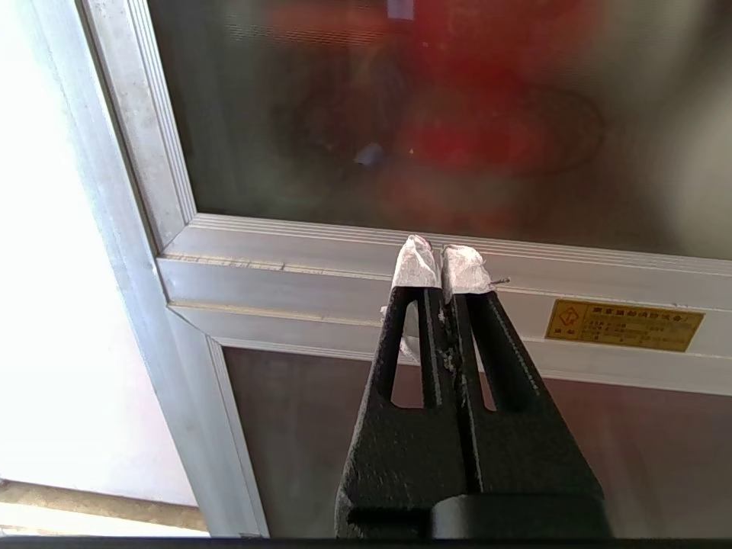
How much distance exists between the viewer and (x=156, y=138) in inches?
11.56

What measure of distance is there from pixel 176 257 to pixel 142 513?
0.896 meters

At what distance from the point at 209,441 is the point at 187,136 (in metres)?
0.277

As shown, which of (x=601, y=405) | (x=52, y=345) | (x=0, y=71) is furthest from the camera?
(x=52, y=345)

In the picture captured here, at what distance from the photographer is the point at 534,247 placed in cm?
30.7

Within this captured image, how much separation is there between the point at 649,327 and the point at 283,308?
24.3cm

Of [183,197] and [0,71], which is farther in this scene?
[0,71]

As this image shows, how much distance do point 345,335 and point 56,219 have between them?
455 millimetres

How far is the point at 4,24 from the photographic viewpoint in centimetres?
47.8

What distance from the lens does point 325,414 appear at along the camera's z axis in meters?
0.405

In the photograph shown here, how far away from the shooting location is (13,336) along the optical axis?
0.756 meters

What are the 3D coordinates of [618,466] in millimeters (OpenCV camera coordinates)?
(212, 161, 397)

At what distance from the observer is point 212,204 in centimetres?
32.5

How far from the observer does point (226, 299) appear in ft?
1.130

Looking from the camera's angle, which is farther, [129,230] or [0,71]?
[0,71]

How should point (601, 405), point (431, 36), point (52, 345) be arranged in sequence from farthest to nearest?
1. point (52, 345)
2. point (601, 405)
3. point (431, 36)

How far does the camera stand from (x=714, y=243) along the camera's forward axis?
0.963 feet

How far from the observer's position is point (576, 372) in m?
0.338

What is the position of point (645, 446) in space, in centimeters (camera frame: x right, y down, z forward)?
(22.2, 13.7, 37.5)

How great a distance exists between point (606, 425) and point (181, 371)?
0.333 meters

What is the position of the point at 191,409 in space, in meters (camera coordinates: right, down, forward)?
(-0.146, 0.113, 0.423)

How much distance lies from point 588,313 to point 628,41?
16.0cm

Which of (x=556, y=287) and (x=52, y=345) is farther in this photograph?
(x=52, y=345)
